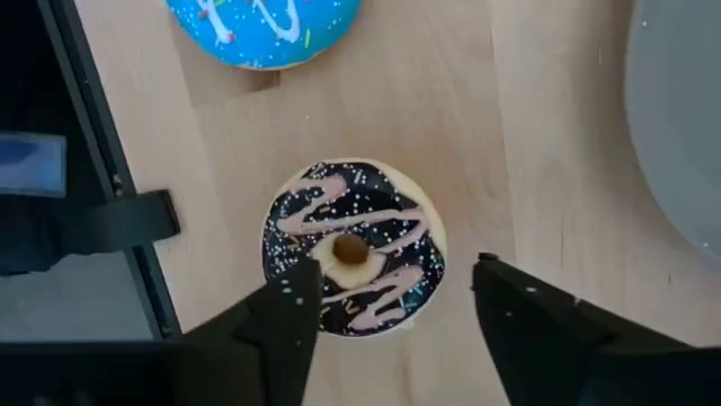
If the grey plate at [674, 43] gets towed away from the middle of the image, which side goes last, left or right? left
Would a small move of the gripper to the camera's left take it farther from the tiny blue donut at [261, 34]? no
